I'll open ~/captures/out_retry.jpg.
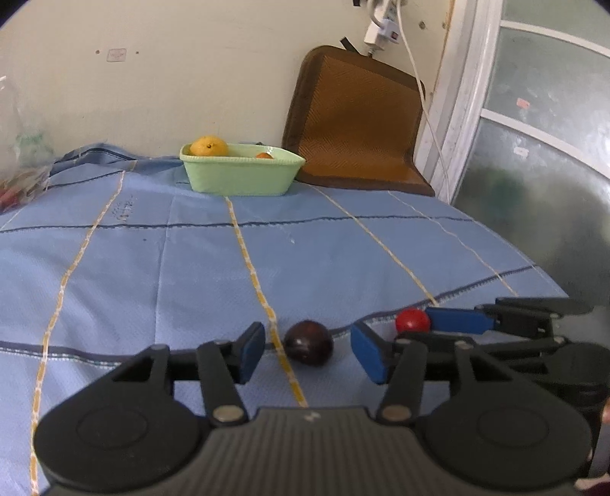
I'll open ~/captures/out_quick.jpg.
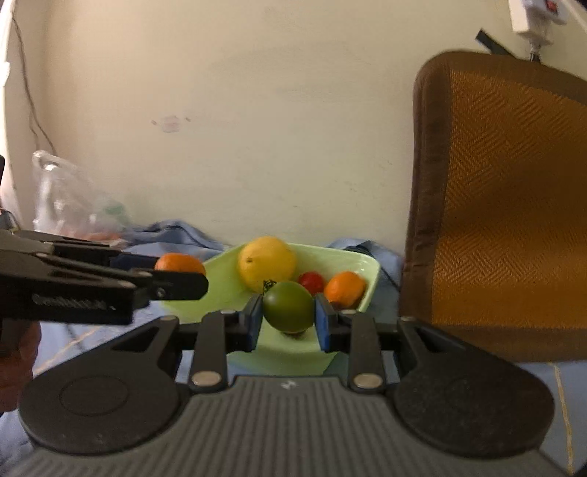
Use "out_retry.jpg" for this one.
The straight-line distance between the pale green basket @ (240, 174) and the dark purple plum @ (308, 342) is 258 millimeters.
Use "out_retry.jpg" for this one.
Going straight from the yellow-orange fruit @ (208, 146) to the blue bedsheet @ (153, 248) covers 240 millimeters.
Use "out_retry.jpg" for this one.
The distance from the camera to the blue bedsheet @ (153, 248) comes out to 221 millimeters.
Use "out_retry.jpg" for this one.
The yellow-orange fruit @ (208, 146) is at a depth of 393 millimeters.
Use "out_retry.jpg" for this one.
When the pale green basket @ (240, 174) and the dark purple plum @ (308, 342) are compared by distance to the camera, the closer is the dark purple plum.
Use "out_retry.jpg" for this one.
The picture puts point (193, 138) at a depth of 457 millimeters.
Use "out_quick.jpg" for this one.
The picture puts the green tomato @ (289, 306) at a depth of 131 millimeters.
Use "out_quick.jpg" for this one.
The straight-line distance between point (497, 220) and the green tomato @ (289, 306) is 259 millimeters.
